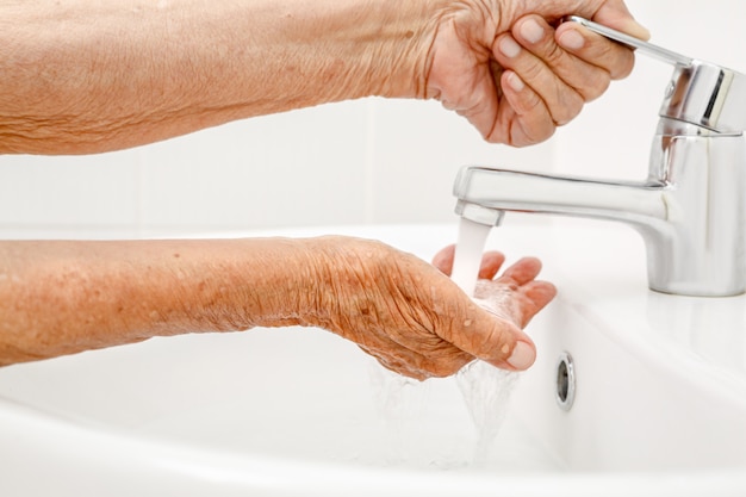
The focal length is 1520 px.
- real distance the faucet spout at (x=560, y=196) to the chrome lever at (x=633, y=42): 9.8 cm
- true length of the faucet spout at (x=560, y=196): 10.8 cm
